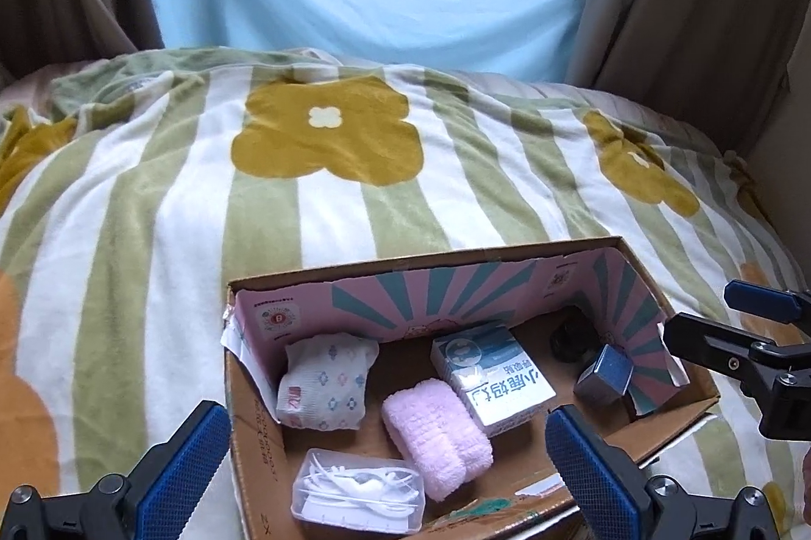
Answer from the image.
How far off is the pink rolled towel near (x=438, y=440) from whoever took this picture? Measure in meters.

0.232 meters

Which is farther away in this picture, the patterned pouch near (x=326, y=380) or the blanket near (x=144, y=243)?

The blanket

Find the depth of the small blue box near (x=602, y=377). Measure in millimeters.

263 millimeters

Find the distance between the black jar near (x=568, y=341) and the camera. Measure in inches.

12.3 inches

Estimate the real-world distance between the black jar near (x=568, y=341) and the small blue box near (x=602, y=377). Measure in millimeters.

55 millimeters

